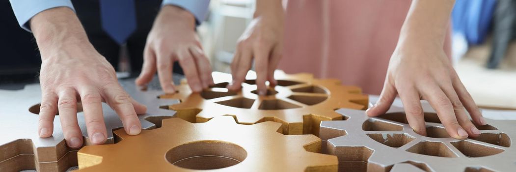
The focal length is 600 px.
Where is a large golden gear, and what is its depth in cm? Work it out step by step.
Location: (273, 106)
Opposite edges: (160, 97), (367, 101)
Apparent span = sqrt((367 - 160)^2 + (101 - 97)^2) = 207 px
True span: about 35.0 cm
Depth = focal length * true span / apparent span = 600 * 35.0 / 207 = 101.4 cm
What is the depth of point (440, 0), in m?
0.878
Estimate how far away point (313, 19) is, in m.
1.363
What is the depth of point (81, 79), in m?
0.810
